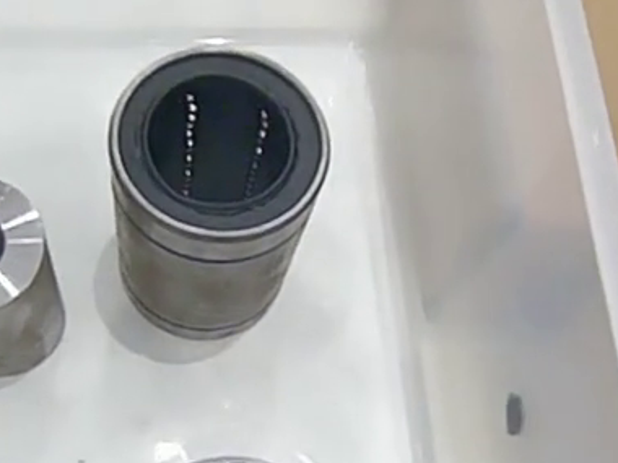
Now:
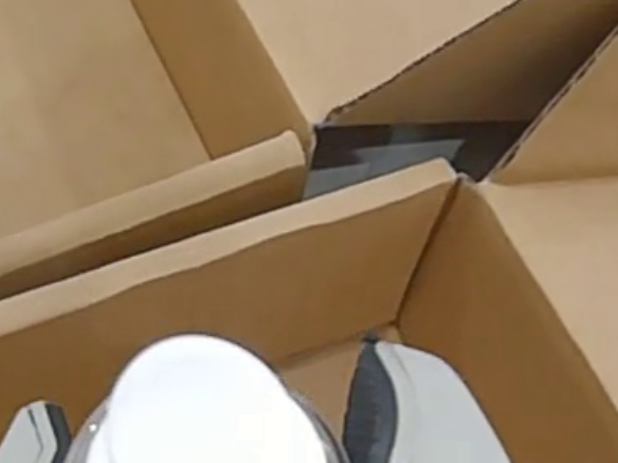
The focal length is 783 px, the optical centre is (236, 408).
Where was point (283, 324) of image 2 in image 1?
out of view
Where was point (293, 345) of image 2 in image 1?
out of view
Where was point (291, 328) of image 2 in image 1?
out of view
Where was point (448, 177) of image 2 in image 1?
out of view
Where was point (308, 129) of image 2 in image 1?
out of view
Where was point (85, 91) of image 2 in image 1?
out of view
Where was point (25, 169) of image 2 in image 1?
out of view
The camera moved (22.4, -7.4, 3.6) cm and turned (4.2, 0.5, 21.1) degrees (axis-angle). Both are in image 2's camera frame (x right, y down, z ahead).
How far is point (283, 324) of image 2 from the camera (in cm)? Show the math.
In image 1: out of view, so can't triangulate
Depth: about 20.5 cm
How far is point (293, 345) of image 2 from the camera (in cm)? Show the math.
In image 1: out of view, so can't triangulate
Depth: about 21.8 cm
